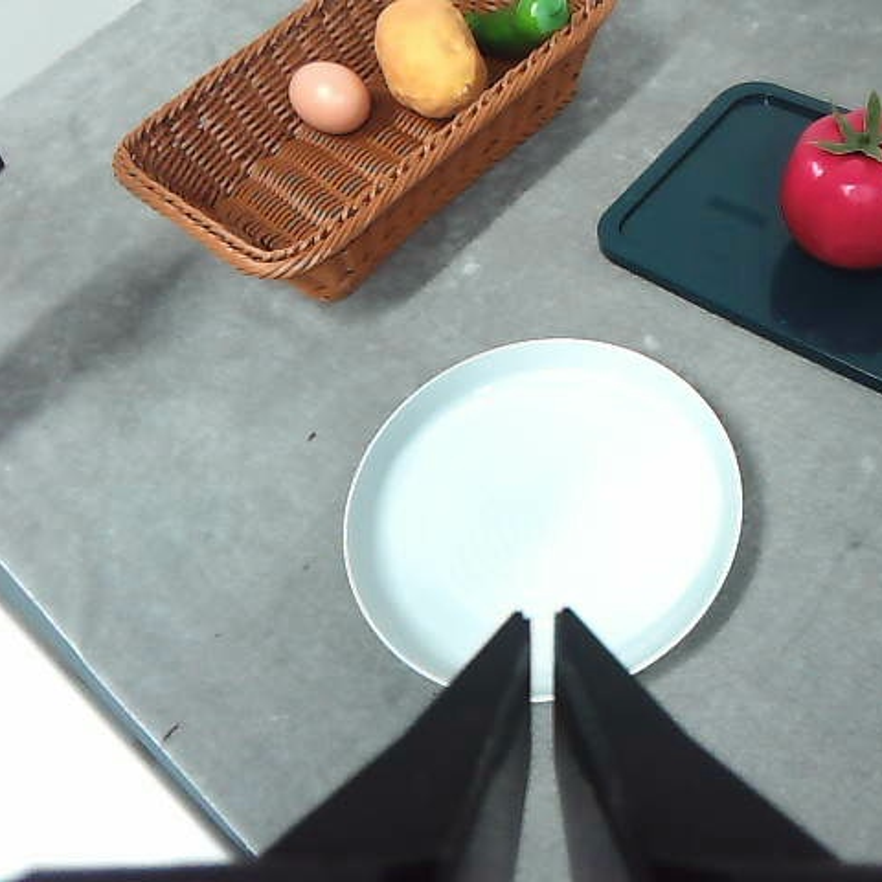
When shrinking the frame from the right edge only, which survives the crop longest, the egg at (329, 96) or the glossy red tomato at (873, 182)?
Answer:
The egg
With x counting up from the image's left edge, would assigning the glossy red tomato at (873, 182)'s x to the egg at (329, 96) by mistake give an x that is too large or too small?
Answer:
Too large
